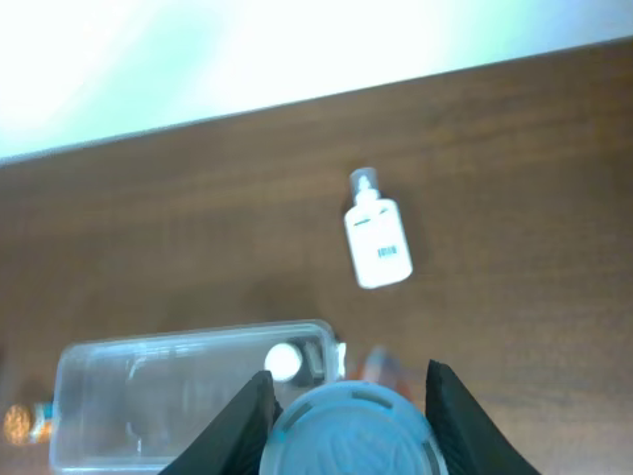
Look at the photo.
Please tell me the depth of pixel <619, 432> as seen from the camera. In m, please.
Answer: 0.410
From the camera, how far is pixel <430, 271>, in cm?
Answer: 50.4
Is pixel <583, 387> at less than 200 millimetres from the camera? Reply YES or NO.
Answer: NO.
